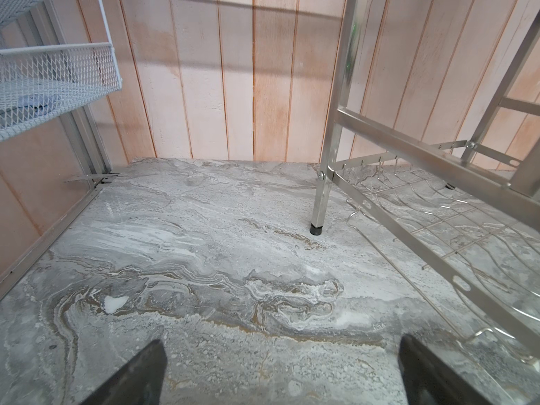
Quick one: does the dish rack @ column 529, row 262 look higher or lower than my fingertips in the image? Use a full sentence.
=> The dish rack @ column 529, row 262 is higher in the image.
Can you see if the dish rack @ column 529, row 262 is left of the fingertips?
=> No.
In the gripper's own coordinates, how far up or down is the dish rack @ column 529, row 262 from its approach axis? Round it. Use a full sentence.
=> The up/down offset of the dish rack @ column 529, row 262 from the tool axis, in the tool frame, is 0.10 m down.
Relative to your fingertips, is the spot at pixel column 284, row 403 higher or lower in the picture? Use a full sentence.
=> The spot at pixel column 284, row 403 is lower in the picture.
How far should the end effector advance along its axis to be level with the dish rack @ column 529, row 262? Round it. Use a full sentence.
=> Along the tool axis, the dish rack @ column 529, row 262 sits beyond the tool tip by 0.18 m.
